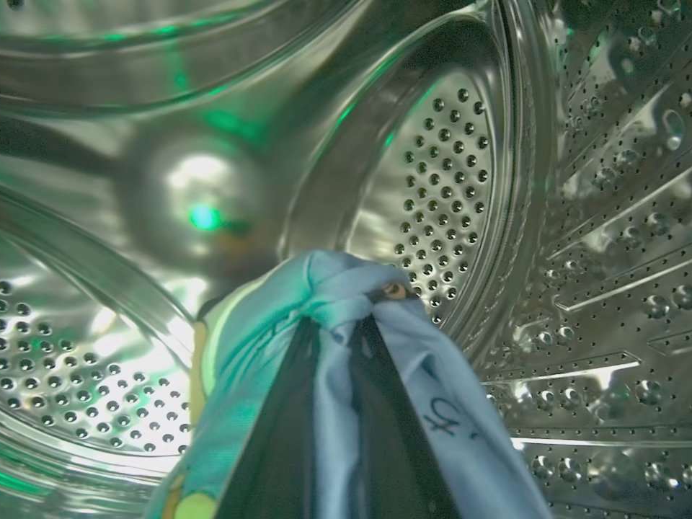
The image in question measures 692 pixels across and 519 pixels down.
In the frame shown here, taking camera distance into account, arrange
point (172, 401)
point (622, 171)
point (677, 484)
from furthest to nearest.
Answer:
point (172, 401) → point (622, 171) → point (677, 484)

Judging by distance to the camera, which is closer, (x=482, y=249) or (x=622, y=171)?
(x=622, y=171)

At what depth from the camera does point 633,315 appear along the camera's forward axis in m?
0.21

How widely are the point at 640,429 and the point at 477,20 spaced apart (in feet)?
0.88

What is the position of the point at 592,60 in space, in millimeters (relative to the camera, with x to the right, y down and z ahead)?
(159, -129, 221)

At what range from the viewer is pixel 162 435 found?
298 mm

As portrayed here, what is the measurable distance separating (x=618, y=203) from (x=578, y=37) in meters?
0.11

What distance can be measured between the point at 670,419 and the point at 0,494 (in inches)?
17.13

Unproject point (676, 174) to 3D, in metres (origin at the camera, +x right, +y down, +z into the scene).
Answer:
(0.180, -0.047, 0.186)

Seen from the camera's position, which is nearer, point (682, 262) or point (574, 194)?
point (682, 262)

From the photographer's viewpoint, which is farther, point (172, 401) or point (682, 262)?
point (172, 401)

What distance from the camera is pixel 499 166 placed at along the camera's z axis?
28.0 cm

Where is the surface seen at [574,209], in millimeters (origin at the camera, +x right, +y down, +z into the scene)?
(167, -36, 257)

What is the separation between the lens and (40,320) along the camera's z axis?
9.91 inches

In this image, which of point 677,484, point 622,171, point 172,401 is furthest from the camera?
point 172,401

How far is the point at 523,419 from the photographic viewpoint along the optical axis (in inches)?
10.29

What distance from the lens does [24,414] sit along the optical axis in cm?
26.2

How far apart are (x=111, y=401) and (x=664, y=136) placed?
41.8 cm

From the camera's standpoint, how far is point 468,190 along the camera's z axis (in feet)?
0.93

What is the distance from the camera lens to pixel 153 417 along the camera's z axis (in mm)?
293

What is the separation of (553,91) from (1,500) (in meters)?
0.50

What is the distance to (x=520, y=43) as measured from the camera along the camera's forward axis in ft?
0.78

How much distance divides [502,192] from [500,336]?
0.12 m
